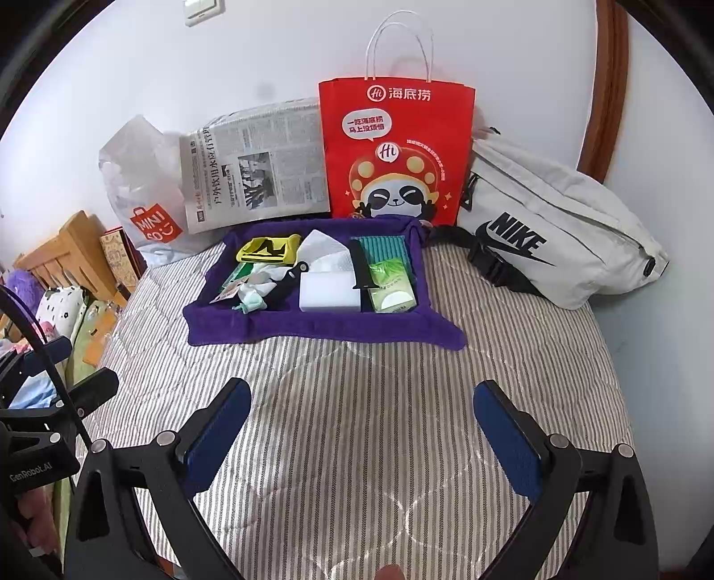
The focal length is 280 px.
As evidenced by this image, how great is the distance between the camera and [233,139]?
0.369 m

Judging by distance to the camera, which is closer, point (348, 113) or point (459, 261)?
point (348, 113)

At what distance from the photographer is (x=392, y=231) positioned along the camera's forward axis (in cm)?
46.6

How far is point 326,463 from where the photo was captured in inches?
10.10

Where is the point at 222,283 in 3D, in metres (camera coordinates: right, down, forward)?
(-0.231, -0.033, 0.413)

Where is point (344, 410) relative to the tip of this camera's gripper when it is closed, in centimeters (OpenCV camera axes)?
(-2.1, 8.5, 16.8)

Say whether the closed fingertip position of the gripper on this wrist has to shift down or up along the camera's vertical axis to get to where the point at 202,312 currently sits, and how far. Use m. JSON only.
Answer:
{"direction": "up", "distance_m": 0.024}

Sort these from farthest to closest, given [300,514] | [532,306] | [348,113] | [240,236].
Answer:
1. [240,236]
2. [532,306]
3. [348,113]
4. [300,514]

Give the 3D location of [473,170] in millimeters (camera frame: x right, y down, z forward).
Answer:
(181, -218, 387)

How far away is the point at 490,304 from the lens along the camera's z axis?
38.5cm

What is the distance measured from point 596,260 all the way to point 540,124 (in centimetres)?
32.8

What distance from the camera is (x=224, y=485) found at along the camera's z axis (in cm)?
23.3

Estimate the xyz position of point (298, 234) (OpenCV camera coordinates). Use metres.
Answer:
(-0.107, -0.115, 0.442)

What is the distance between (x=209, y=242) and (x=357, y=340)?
0.384 m

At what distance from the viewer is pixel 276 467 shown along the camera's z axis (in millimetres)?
252

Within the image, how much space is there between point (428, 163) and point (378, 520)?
1.579 feet

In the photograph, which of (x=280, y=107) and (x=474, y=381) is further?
(x=280, y=107)

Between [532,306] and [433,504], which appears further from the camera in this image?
[532,306]

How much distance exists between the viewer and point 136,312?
1.348 feet

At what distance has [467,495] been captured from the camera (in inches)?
8.77

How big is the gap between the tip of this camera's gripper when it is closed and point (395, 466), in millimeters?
185

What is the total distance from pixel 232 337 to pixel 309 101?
0.381 metres

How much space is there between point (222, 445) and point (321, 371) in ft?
0.834

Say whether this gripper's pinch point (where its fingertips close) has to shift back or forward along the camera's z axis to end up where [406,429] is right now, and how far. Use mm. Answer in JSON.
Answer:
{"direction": "forward", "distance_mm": 149}

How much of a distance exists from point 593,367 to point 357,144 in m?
0.505

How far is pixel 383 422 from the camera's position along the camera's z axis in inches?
11.26

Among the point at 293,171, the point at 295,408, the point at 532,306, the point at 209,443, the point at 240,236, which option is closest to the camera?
the point at 209,443
